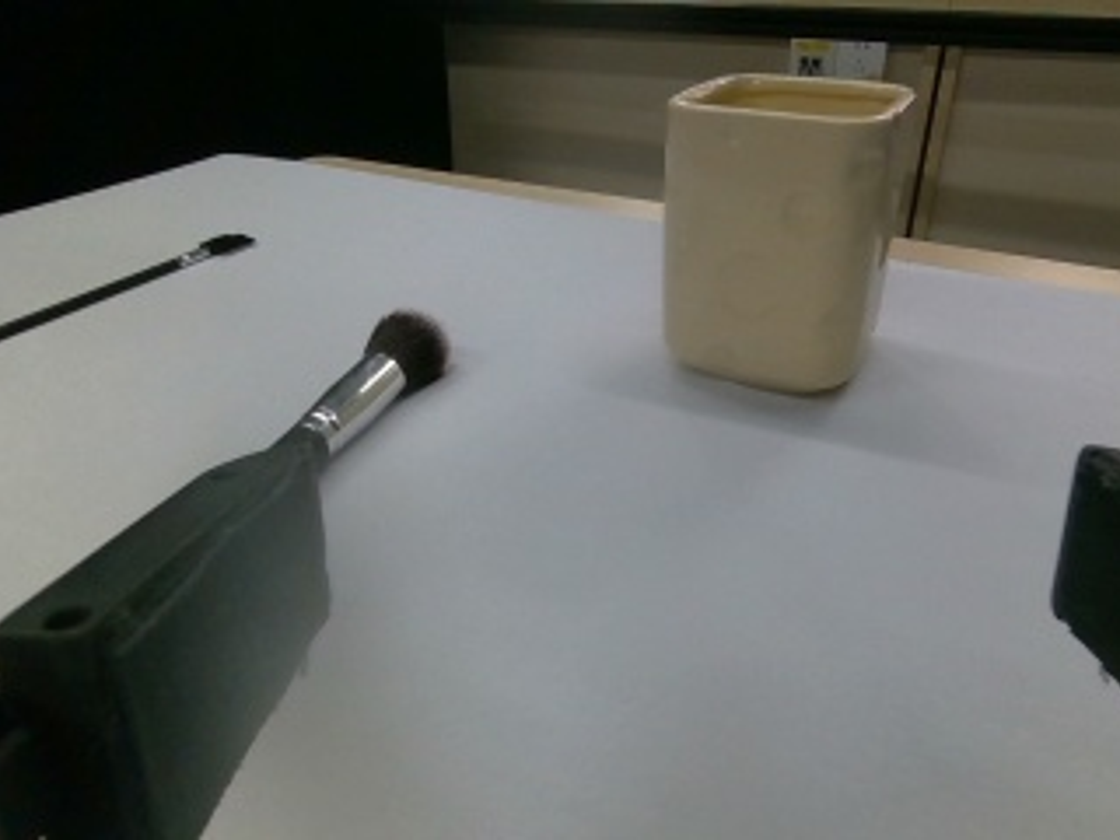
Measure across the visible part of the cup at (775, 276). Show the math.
True size ≈ 13.1 cm
Opposite edges: (767, 386), (792, 79)
Size in the image = √((792 − 767)² + (386 − 79)²) = 308 px
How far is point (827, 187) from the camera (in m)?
0.258
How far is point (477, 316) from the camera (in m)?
0.381
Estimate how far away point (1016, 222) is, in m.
1.408
